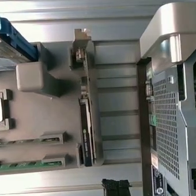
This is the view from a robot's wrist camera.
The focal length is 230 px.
What is the depth value of the spot at (129, 71)?
A: 38 cm B: 73 cm C: 140 cm D: 268 cm
A
Given the flat green sticks at (8, 165) and the on-edge ram at (87, 129), return the one closer to the camera.
A: the flat green sticks B: the on-edge ram
B
Is the spot at (188, 40) set back farther from the camera than the spot at (65, 183)?
A: Yes B: No
B
Along the viewing direction, how far away is the spot at (173, 142)?
A: 25 cm B: 13 cm C: 7 cm
A
